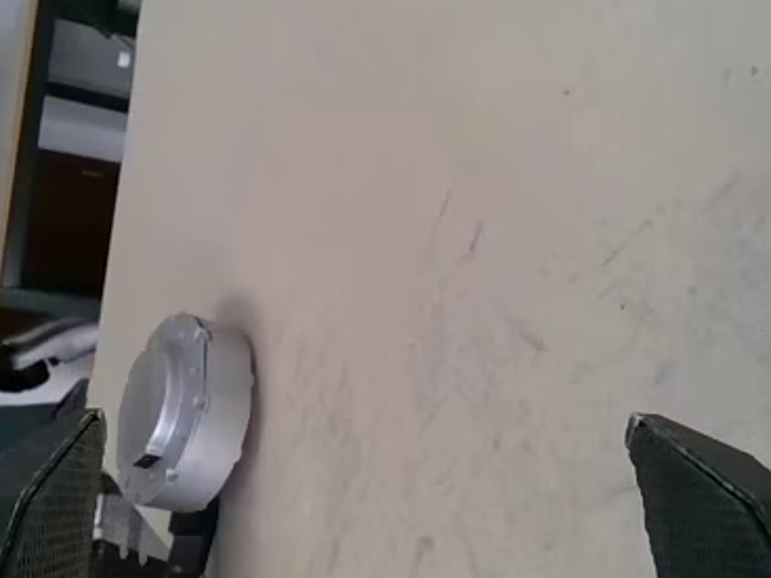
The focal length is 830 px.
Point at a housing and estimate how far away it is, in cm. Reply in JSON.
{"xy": [173, 410], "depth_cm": 36.2}
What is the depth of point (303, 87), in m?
0.340
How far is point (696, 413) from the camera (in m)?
0.157
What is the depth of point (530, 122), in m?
0.209
